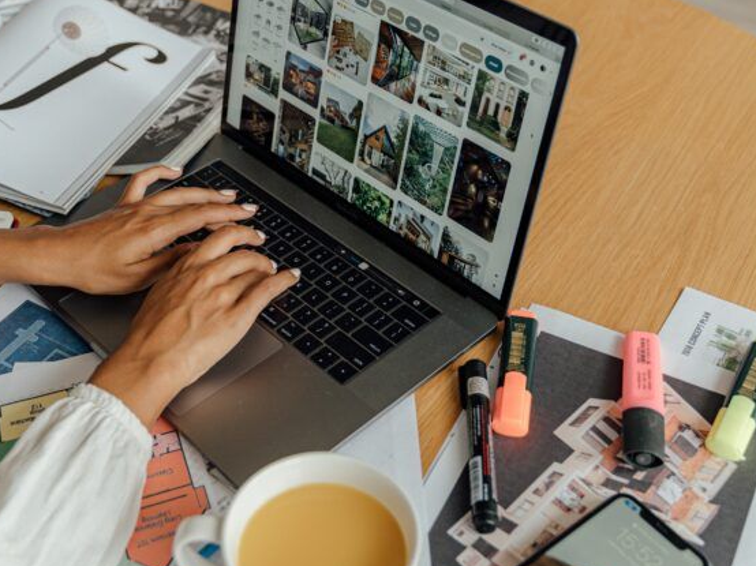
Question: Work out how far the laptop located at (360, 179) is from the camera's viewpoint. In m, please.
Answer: Around 1.019 m

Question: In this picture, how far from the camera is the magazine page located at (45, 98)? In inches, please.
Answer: Around 45.5 in

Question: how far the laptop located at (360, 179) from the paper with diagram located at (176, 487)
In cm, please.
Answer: Around 24.4 cm

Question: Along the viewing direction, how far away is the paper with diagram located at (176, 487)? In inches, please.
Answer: Around 34.6 in

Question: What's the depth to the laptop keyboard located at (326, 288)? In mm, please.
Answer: Around 982 mm

